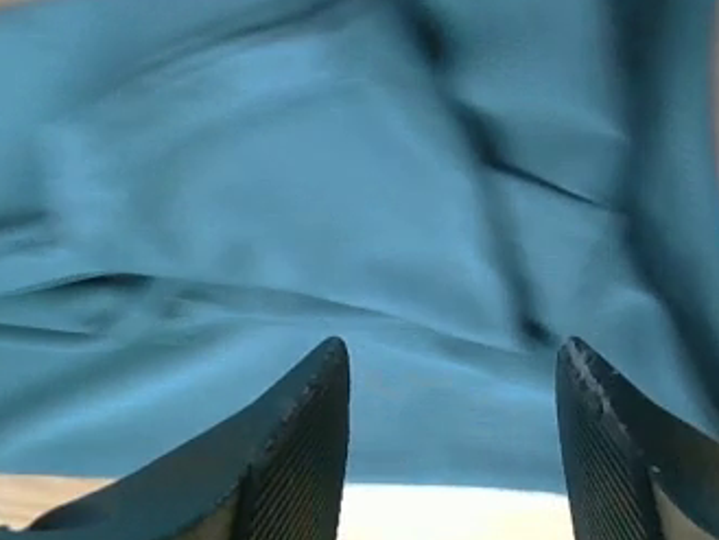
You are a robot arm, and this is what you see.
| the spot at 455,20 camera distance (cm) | 21.8 |
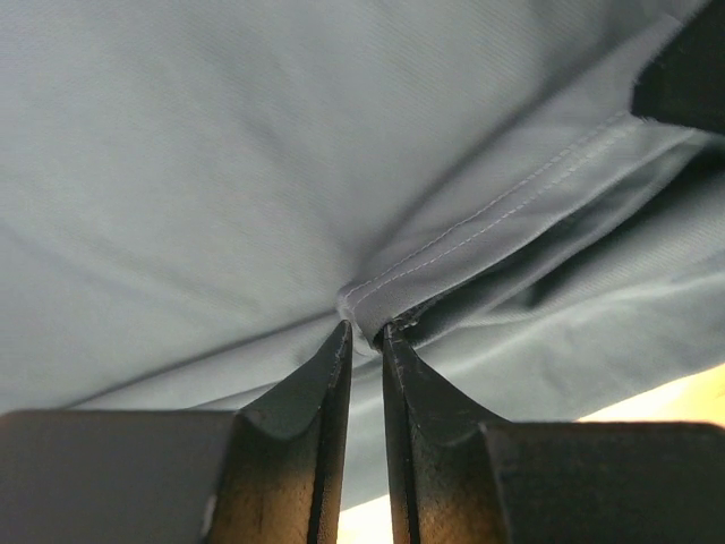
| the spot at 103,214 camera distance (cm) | 17.1 |
